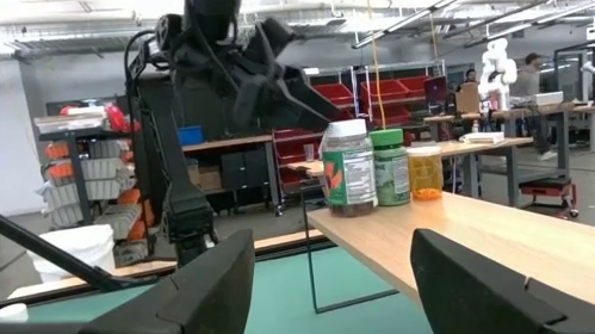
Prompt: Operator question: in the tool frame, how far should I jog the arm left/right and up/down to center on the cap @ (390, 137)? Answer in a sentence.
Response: In the gripper's own frame, pointing the fingers straight at the cap @ (390, 137) calls for a shift of 4.3 inches to the right and 2.7 inches down.

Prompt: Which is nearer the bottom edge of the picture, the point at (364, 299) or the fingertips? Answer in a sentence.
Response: The point at (364, 299) is nearer the bottom of the picture than the fingertips.

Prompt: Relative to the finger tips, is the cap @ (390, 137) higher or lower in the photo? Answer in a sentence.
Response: In the photo, the cap @ (390, 137) appears higher than the finger tips.

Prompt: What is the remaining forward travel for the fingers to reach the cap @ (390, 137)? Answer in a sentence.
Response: To be level with the cap @ (390, 137), the gripper must still advance 14.8 inches.

